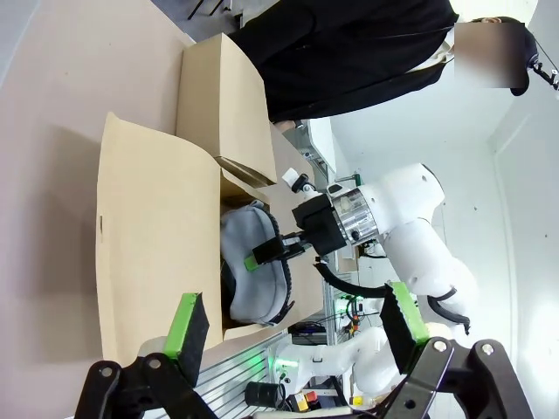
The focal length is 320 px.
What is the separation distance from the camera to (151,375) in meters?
0.09

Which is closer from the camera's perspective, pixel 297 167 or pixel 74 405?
pixel 74 405

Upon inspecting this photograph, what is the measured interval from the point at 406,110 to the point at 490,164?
126.4cm

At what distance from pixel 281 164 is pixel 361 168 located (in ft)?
9.45

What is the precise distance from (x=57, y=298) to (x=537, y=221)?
10.999 ft

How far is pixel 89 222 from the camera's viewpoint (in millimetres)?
314

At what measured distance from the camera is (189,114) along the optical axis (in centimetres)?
47.3

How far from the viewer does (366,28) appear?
2.176ft

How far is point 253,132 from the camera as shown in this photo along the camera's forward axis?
0.55m

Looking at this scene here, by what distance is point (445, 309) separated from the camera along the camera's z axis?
0.51m

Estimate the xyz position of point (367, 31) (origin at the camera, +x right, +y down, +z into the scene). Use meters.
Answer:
(0.215, -0.447, 0.668)

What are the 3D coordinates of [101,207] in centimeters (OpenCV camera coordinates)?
(-15.5, -0.6, 24.7)

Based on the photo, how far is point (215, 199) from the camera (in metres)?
0.42

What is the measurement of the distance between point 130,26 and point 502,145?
366.6 cm

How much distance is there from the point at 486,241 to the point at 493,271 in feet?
1.11

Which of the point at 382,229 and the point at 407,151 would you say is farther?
the point at 407,151

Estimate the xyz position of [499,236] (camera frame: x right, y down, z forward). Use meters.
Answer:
(2.358, 0.244, 2.829)

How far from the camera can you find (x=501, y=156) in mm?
2889

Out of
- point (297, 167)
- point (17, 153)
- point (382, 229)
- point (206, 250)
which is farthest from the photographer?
point (297, 167)

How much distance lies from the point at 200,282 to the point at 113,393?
28.5 centimetres

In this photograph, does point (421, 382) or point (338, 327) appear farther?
point (338, 327)

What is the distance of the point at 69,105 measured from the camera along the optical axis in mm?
291

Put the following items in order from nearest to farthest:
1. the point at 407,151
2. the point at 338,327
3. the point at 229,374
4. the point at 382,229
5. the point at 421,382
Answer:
the point at 421,382
the point at 382,229
the point at 229,374
the point at 338,327
the point at 407,151
